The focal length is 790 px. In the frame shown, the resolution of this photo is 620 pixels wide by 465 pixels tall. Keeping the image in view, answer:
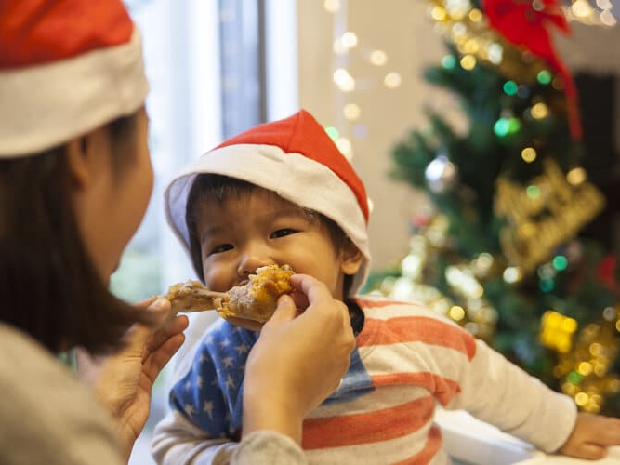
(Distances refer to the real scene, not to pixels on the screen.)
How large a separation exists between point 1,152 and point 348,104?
6.25ft

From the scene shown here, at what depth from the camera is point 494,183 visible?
2.32 metres

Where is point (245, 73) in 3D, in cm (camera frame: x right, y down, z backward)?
(-19, -48, -238)

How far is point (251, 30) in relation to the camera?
237 centimetres

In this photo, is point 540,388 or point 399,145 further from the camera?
point 399,145

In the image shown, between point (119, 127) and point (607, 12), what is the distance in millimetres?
2053

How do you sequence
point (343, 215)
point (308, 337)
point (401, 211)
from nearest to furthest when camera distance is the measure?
point (308, 337), point (343, 215), point (401, 211)

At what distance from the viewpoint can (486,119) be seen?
7.40ft

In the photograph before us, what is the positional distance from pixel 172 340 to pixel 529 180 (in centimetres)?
150

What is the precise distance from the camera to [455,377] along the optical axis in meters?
1.17

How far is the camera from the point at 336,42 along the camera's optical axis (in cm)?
241

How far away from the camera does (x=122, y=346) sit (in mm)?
772

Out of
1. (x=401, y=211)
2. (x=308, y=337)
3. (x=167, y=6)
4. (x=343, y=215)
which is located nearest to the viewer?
(x=308, y=337)

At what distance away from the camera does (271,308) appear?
3.18ft

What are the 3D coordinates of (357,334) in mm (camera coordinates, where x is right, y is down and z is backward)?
(69, 147, -1147)

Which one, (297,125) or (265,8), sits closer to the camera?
(297,125)

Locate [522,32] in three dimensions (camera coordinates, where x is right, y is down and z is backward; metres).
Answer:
(0.47, -0.44, -1.74)

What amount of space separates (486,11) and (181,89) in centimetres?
93

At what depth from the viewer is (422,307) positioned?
4.04ft

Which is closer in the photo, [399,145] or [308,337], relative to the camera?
[308,337]

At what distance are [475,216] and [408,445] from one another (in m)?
1.30

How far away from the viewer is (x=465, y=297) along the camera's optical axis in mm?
2351

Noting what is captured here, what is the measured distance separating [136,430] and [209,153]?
387 millimetres
